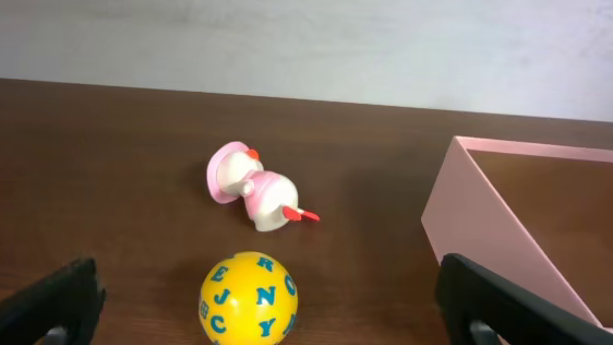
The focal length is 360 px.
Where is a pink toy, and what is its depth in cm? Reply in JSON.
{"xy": [239, 177], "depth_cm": 35.0}
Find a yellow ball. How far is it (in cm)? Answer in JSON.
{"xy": [248, 297], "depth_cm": 22.3}
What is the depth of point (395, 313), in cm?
27.8
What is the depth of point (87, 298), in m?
0.089
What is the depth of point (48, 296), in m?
0.073
